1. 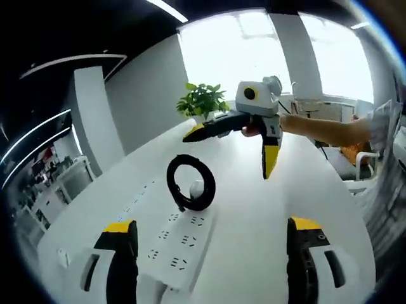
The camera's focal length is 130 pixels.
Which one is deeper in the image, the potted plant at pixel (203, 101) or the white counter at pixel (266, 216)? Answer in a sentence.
When the white counter at pixel (266, 216) and the potted plant at pixel (203, 101) are compared by camera distance, the farther is the potted plant.
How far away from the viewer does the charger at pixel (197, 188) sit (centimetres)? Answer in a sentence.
From the lens, the charger at pixel (197, 188) is about 24.4 centimetres away.
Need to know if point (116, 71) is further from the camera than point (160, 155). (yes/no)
Yes
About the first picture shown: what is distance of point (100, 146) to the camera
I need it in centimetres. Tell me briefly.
The depth of point (100, 146) is 221.6 centimetres.
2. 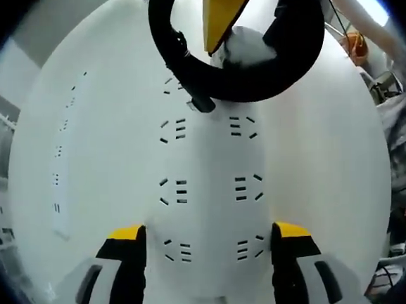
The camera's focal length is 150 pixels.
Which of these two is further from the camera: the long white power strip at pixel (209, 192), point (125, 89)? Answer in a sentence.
Of the two, the long white power strip at pixel (209, 192) and point (125, 89), the farther is point (125, 89).
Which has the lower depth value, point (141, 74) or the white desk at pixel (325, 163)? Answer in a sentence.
For point (141, 74) versus the white desk at pixel (325, 163), closer to the camera is the white desk at pixel (325, 163).
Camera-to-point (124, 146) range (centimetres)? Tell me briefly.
The distance between the lens and point (124, 146) is 14.3 centimetres.
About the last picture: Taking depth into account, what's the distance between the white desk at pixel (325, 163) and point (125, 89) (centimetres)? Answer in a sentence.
Going straight from the white desk at pixel (325, 163) to point (125, 89) covers 26.2 centimetres.
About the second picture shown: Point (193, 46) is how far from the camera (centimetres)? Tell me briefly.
From the lens, point (193, 46) is about 17.5 centimetres away.
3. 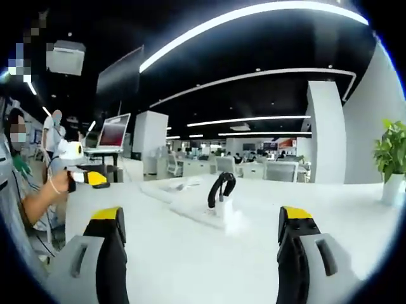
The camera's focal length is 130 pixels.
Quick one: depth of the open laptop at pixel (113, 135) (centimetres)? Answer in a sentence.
The distance from the camera to the open laptop at pixel (113, 135) is 79.1 centimetres.
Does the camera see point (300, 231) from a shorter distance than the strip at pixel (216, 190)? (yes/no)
Yes
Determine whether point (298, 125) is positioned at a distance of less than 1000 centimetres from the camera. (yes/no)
Yes
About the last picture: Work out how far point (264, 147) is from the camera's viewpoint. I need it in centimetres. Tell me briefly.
The camera depth at point (264, 147) is 482.6 centimetres.
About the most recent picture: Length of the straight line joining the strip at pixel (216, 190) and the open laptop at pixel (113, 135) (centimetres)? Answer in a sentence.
distance from the strip at pixel (216, 190) to the open laptop at pixel (113, 135) is roughly 84.2 centimetres
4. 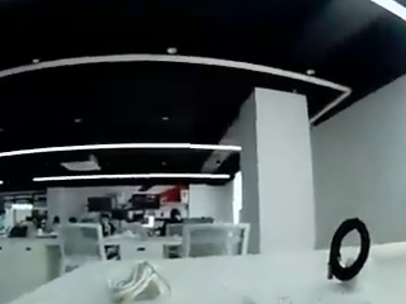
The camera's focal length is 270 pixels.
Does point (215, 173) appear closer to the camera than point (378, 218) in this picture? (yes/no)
No
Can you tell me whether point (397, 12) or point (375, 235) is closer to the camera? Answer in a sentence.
Checking point (397, 12) against point (375, 235), the one with less depth is point (397, 12).
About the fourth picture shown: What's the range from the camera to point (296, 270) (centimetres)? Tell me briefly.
Point (296, 270) sits 64.7 centimetres from the camera.
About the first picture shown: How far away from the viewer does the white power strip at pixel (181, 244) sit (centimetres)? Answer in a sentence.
The camera depth at the white power strip at pixel (181, 244) is 18.6 centimetres.
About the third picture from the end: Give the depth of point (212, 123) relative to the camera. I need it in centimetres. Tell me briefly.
The distance between the lens and point (212, 123) is 13.1 centimetres.
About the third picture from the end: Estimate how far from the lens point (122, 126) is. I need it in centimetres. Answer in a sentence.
Seen from the camera, point (122, 126) lies at a depth of 14.9 centimetres.
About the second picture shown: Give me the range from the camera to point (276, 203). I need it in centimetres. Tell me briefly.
Point (276, 203) appears at a camera distance of 12.3 centimetres.
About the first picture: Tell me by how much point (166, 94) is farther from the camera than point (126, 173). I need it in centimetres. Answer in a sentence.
The depth offset of point (166, 94) relative to point (126, 173) is 172.6 centimetres.
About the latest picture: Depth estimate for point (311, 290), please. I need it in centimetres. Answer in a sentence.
The distance from the camera to point (311, 290) comes out to 33.8 centimetres.
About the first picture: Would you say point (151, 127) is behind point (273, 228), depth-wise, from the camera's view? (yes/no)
Yes
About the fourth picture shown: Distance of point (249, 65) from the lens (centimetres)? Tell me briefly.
The camera is separated from point (249, 65) by 300.6 centimetres.
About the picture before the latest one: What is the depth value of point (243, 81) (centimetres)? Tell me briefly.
The z-distance from the camera to point (243, 81) is 298.3 centimetres.
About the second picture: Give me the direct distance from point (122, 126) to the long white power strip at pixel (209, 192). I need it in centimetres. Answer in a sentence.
The segment joining point (122, 126) and the long white power strip at pixel (209, 192) has a length of 12.0 centimetres.
